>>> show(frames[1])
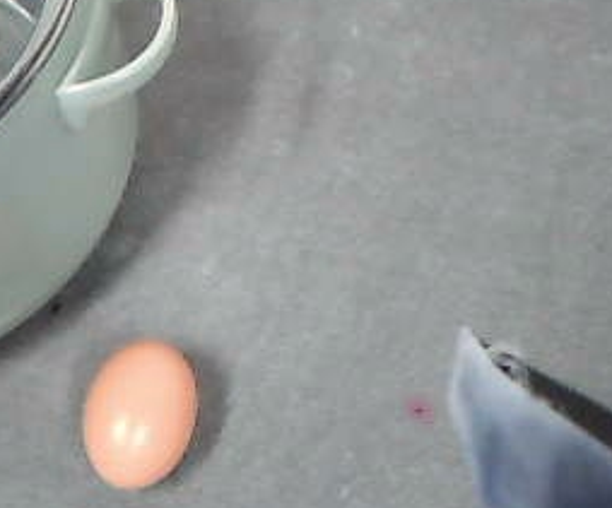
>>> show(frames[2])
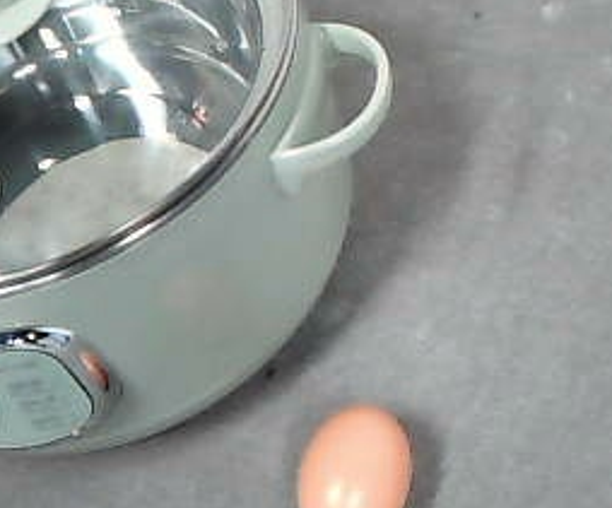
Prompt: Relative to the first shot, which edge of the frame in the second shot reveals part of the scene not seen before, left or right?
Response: left

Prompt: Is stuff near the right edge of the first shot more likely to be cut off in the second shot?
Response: yes

